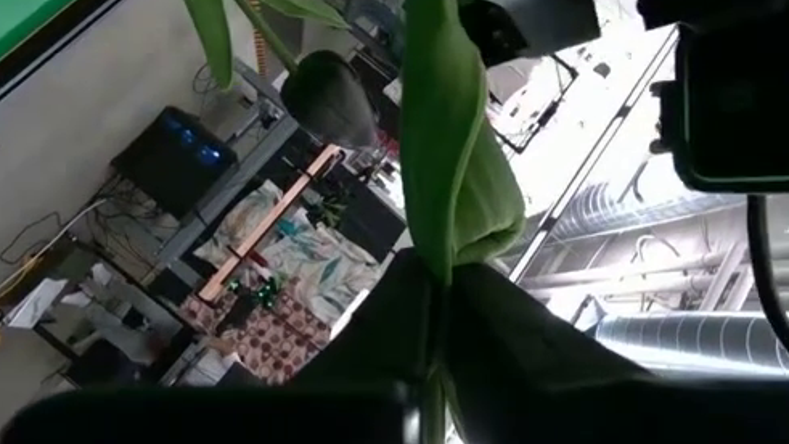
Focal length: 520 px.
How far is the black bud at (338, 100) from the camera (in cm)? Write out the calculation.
Physical size ≈ 2.9 cm
Edge pixels: (308, 131), (358, 81)
Size in pixels = √((358 − 308)² + (131 − 81)²) = 71 px
Distance = focal length × physical size / size in pixels = 520 × 2.9 / 71 = 21.2 cm
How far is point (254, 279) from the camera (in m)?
3.36
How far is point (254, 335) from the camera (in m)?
3.32
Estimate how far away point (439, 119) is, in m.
0.09
